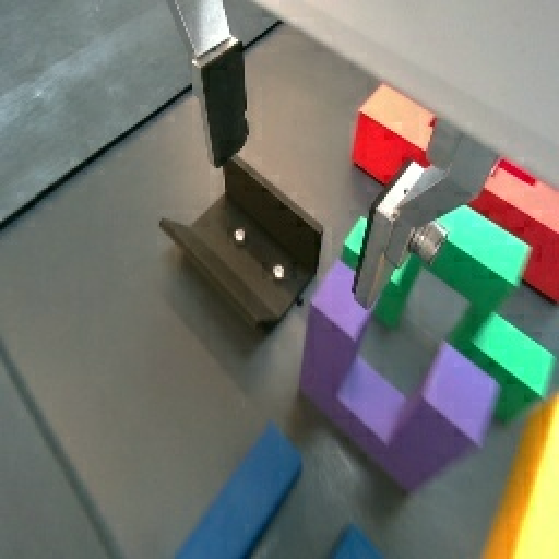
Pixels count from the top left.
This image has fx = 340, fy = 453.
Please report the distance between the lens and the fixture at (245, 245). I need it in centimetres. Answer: 33.4 cm
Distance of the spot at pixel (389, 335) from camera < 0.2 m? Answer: no
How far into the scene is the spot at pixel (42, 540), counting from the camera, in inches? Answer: 8.5 in
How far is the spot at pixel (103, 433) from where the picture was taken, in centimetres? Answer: 26.2 cm
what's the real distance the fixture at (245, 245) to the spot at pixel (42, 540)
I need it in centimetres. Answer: 22.6 cm
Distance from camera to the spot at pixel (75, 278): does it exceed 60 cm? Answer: no
